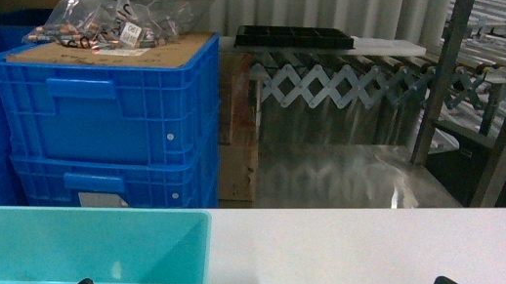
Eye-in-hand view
The blue box at (144,257): nearer than 23cm to the end effector's fingertips? True or false?
false
